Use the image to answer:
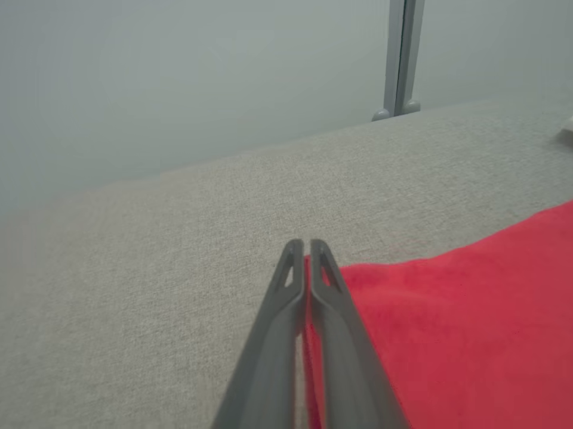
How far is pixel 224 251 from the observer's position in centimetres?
20.1

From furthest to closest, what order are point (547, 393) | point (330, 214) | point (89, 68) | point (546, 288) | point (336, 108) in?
1. point (336, 108)
2. point (89, 68)
3. point (330, 214)
4. point (546, 288)
5. point (547, 393)

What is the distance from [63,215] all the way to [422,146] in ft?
1.106

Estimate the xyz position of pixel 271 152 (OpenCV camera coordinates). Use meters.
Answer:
(-0.015, -0.066, 0.315)

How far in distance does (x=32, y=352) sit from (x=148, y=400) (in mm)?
88

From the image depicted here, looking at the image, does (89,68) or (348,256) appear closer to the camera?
(348,256)

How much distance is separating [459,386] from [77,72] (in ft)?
1.867

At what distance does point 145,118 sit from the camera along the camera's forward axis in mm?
501

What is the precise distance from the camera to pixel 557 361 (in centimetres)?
10.9

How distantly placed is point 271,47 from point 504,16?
46.1 cm

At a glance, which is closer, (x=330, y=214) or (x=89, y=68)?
(x=330, y=214)

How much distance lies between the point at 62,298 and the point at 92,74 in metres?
0.385

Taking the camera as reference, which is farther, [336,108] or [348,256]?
[336,108]

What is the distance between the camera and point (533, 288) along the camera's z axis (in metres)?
0.132

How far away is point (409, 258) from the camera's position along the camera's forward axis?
16.5cm

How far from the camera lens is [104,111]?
48.1cm

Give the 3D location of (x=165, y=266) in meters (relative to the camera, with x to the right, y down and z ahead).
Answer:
(-0.080, 0.035, 0.202)

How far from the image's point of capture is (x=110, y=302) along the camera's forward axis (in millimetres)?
189

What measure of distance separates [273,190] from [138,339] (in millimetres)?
136

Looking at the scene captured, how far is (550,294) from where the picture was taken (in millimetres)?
128

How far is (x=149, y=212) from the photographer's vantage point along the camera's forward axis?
0.844ft

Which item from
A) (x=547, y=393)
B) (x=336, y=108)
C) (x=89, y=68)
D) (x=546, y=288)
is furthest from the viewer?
(x=336, y=108)

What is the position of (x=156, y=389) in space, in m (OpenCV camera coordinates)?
(-0.061, 0.083, 0.143)
